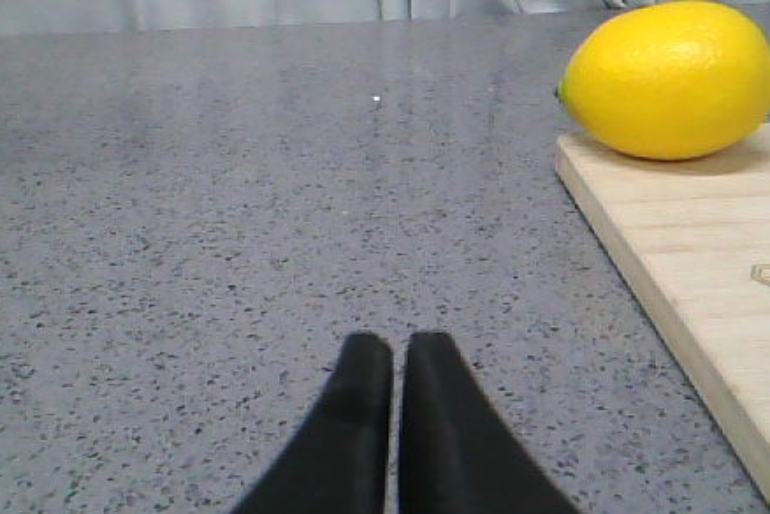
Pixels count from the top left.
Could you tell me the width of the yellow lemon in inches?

2.8

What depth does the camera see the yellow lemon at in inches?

13.3

